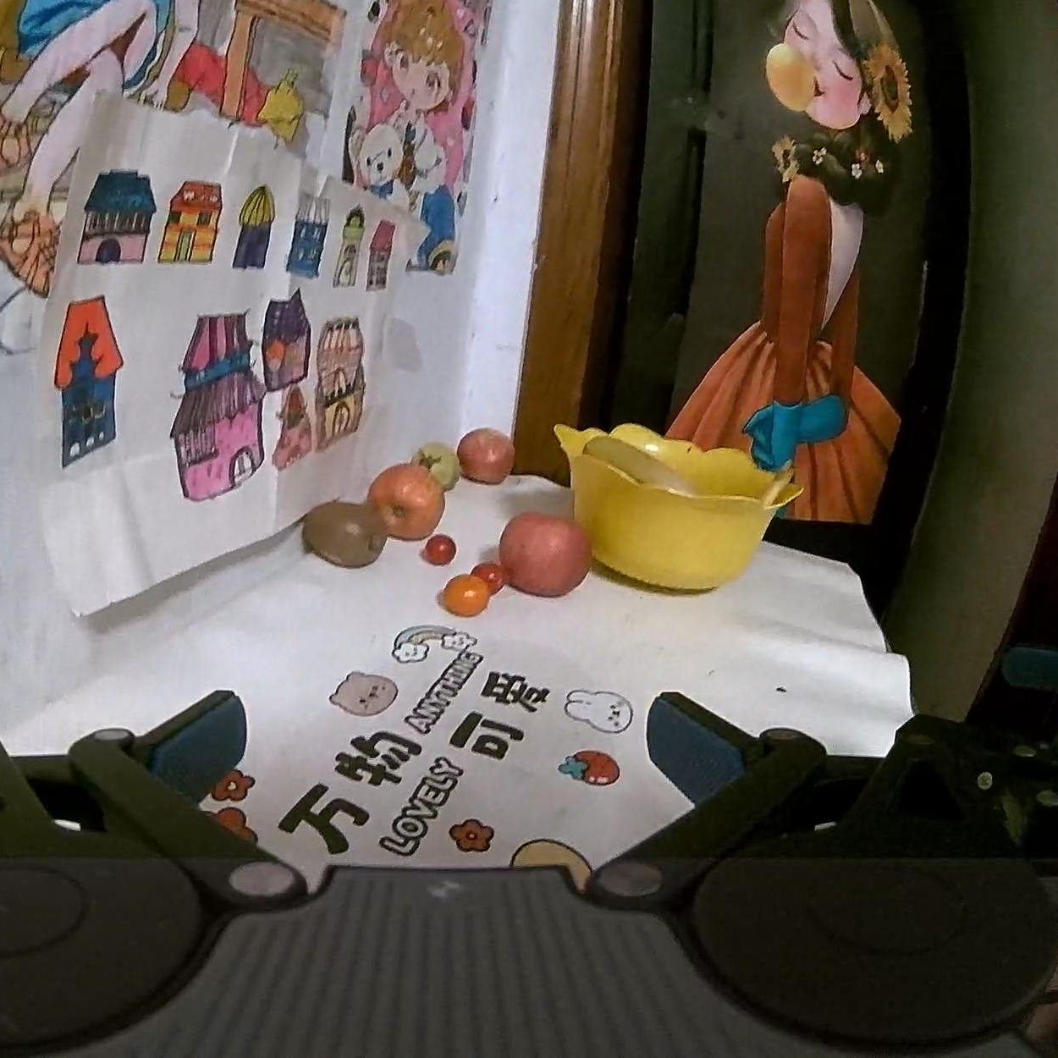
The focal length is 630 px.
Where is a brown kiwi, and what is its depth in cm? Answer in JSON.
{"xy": [345, 534], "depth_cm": 46.7}
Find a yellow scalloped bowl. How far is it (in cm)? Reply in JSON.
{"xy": [672, 526], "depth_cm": 45.4}
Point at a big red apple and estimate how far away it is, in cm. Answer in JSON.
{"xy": [543, 553], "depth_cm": 45.8}
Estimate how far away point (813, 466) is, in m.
1.051
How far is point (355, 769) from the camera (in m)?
0.281
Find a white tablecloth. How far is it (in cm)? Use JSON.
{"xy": [738, 658], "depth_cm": 41.6}
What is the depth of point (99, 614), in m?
0.307
